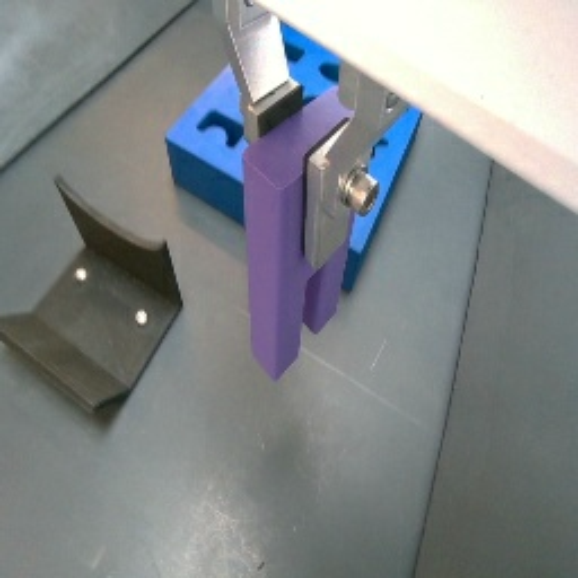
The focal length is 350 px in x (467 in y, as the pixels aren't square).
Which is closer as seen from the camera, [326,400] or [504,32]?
[504,32]

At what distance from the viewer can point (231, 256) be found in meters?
0.372

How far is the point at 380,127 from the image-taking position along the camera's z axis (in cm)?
10.2

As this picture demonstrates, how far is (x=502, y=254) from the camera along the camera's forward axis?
35.3 centimetres

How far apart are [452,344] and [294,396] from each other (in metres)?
0.159

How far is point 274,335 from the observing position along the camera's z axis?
17.1 centimetres

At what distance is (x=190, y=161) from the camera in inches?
14.71

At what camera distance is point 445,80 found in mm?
61

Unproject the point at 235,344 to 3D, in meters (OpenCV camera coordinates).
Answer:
(-0.043, 0.039, 0.328)

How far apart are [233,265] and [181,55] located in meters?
0.313

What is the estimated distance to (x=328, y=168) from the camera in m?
0.115

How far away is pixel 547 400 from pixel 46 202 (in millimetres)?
498

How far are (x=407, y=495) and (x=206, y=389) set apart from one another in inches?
7.01

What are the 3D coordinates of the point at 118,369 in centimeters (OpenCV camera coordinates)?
(-14.3, 5.3, 30.6)

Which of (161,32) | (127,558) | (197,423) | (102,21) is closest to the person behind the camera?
(127,558)

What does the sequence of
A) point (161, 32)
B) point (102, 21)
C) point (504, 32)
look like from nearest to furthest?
1. point (504, 32)
2. point (102, 21)
3. point (161, 32)

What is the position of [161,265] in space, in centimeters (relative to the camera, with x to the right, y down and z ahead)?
(-10.3, -1.5, 29.9)

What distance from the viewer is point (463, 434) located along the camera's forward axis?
0.916 ft

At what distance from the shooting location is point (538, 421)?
0.246 meters

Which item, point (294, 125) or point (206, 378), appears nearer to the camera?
point (294, 125)

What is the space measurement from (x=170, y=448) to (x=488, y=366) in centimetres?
27.0

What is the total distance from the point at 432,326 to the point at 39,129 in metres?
0.492

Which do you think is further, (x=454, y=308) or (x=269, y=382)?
(x=454, y=308)
